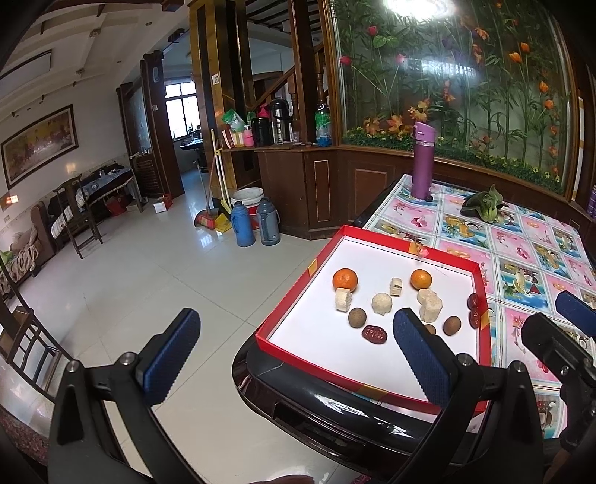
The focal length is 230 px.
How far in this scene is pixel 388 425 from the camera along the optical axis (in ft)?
0.497

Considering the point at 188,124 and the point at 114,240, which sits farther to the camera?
the point at 188,124

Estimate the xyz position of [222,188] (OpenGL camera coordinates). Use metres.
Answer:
(-0.690, 0.542, -2.042)

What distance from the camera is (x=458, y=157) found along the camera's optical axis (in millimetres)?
1074

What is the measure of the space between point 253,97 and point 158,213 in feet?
6.529

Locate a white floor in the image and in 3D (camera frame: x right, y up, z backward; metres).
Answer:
[273, 273], at (-0.145, -0.186, -1.516)

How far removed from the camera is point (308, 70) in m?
1.293

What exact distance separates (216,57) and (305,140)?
114.6 centimetres

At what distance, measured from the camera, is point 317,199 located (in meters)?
1.649

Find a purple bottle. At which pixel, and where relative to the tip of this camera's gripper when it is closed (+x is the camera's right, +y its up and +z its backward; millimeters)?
[421, 161], offset (345, 265, -394)

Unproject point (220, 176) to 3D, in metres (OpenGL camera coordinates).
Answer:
(-0.691, 0.643, -1.979)

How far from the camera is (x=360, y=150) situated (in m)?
1.348

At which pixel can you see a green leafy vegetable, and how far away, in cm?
(484, 205), 43.2 cm

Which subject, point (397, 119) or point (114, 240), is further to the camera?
point (114, 240)

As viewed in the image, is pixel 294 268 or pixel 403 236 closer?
pixel 403 236

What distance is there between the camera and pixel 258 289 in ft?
4.557

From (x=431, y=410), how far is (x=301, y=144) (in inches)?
64.68

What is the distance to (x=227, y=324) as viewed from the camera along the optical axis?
1.166 meters

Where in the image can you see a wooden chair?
[79, 219]

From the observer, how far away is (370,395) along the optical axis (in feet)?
0.574

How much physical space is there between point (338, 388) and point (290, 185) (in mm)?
1556
